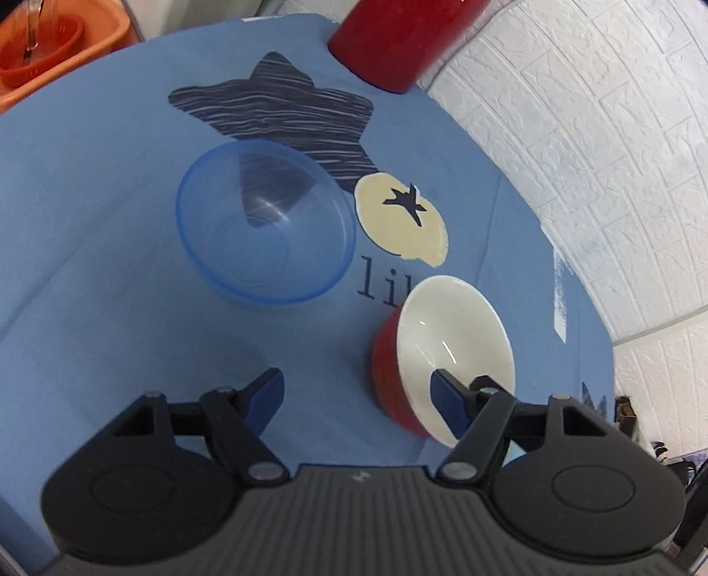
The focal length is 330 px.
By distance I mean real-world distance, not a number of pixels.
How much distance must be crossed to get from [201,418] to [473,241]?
12.84 inches

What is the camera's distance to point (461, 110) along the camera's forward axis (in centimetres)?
44.8

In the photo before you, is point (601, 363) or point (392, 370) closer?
point (392, 370)

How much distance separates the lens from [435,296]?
0.691ft

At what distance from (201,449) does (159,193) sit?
0.155 meters

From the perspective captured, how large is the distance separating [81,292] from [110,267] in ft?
0.076

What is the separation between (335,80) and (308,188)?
218 millimetres

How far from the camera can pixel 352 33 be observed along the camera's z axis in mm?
322

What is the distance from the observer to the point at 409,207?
0.304m

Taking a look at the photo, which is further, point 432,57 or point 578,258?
point 578,258

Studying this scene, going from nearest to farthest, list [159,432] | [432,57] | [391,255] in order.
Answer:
[159,432] → [391,255] → [432,57]

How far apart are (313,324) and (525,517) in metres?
0.175

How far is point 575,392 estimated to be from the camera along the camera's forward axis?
38.8cm

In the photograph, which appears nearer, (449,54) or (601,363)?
(449,54)

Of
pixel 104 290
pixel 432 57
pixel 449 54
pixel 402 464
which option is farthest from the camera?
pixel 449 54

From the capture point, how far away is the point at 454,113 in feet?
1.498

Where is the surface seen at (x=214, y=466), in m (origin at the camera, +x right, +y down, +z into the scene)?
(-0.031, 0.035, 0.056)

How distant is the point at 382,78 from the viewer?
14.13 inches

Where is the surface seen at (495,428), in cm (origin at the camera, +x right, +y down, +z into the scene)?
(3.4, 3.5, 7.7)

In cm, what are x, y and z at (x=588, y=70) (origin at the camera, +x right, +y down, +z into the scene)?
(31.8, -31.8, 30.5)

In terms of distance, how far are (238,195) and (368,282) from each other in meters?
0.112

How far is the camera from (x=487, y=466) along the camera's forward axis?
61mm

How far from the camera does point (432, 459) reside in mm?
219
